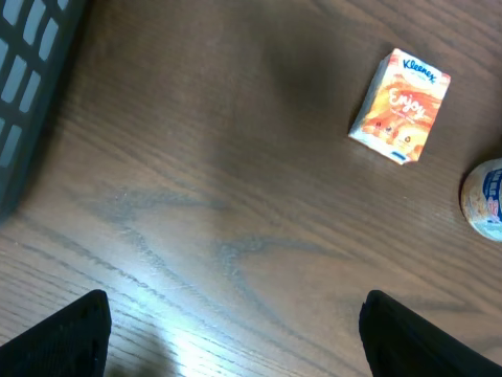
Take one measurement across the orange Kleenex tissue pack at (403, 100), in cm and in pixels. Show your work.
Actual size ≈ 7.5 cm
Edges: (381, 153), (421, 61)
Apparent size = √((421 − 381)² + (153 − 61)²) = 100 px
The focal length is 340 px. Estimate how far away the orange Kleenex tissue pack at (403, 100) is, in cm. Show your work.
Depth = focal length × actual size ÷ apparent size = 340 × 7.5 ÷ 100 = 25.5 cm
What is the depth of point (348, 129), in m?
0.28
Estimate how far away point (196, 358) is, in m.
0.26
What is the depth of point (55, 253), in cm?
25.5
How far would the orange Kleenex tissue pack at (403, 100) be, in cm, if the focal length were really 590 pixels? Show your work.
Depth = focal length × actual size ÷ apparent size = 590 × 7.5 ÷ 100 = 44.2 cm
